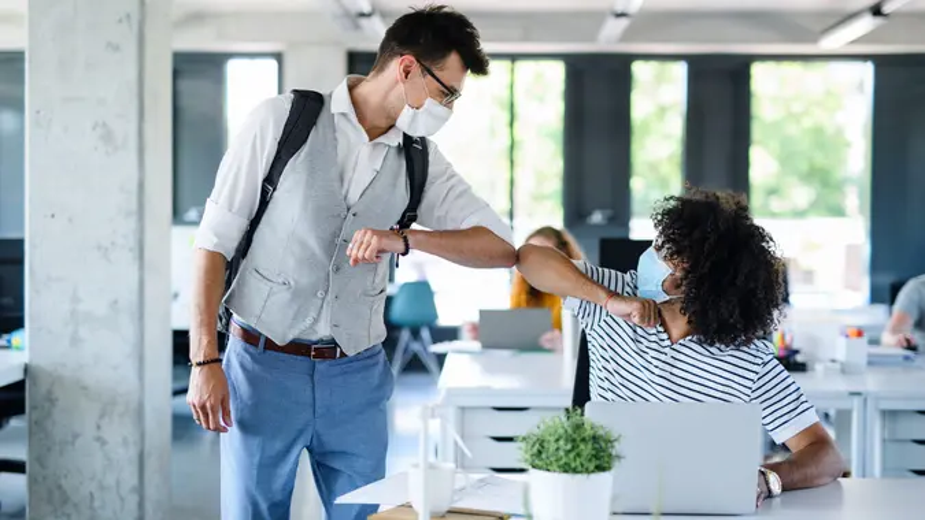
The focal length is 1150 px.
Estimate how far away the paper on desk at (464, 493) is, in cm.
202.9
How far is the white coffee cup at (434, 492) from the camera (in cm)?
173.1
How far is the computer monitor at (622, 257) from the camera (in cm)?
414.5
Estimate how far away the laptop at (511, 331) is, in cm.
519.1
